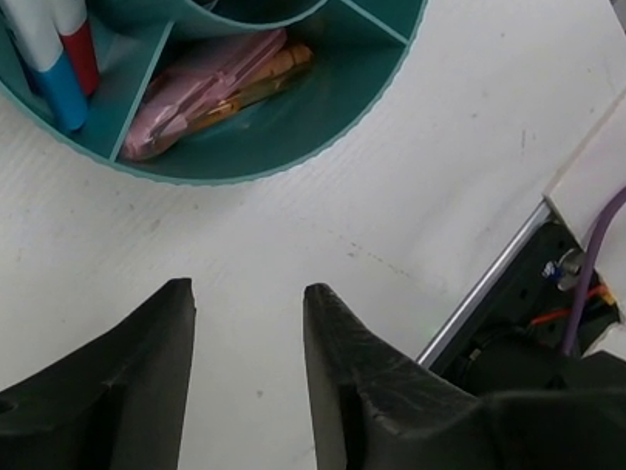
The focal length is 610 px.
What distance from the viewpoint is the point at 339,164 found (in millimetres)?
307

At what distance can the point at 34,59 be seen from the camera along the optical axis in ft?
0.561

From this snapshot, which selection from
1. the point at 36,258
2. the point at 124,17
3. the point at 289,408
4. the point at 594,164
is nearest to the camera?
the point at 124,17

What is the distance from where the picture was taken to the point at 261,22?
0.497 feet

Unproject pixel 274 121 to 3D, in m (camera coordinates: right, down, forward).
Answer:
(-0.015, -0.043, 0.228)

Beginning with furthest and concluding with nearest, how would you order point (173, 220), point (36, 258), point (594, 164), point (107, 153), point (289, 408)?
point (594, 164) > point (289, 408) > point (173, 220) > point (36, 258) > point (107, 153)

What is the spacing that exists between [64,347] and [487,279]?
246mm

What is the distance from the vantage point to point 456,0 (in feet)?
1.039

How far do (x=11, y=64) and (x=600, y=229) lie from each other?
0.357 meters

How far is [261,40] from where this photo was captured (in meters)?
0.211

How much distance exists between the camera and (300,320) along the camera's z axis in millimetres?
319

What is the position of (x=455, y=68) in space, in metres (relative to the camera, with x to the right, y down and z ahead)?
(0.075, -0.089, 0.327)

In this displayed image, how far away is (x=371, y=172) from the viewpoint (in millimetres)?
317

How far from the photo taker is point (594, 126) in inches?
15.36

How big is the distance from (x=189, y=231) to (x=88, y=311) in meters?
0.057

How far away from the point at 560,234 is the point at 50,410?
0.371 metres

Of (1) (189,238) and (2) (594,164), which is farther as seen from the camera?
(2) (594,164)

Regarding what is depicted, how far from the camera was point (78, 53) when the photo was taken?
0.188 meters

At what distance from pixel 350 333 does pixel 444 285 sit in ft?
0.868

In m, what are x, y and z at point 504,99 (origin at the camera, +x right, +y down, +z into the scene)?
(0.108, -0.077, 0.349)

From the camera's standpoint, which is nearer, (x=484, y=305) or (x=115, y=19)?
(x=115, y=19)

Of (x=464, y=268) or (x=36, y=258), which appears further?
(x=464, y=268)

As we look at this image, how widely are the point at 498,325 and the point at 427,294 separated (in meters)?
0.056
